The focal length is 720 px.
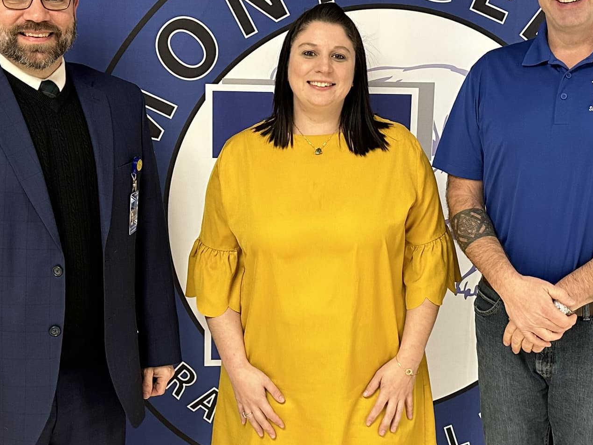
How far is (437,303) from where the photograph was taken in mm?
1720

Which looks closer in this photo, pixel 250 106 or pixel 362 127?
pixel 362 127

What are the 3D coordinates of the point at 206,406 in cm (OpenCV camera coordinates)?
(-29, 59, 231)

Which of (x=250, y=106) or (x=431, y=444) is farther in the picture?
(x=250, y=106)

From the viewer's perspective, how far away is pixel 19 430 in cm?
158

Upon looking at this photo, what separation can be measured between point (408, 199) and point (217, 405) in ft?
2.37

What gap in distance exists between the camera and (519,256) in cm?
167

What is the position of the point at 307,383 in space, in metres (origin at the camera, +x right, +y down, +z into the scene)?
(0.03, 0.38, 1.69)

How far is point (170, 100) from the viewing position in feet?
7.11

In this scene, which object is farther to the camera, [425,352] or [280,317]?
[425,352]

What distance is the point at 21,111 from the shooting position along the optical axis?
1.56m

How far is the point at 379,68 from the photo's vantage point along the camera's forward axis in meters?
2.17

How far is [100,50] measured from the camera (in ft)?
7.00

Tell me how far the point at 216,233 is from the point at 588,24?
97 centimetres

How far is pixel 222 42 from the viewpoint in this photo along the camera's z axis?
2137 millimetres

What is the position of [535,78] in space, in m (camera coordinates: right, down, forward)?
(0.55, -0.33, 1.64)

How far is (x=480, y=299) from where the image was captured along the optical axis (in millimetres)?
1763

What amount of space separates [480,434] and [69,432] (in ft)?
4.31

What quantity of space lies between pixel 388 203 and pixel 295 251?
0.78 ft

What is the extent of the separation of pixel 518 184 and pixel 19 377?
46.5 inches

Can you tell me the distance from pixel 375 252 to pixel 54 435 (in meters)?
0.85
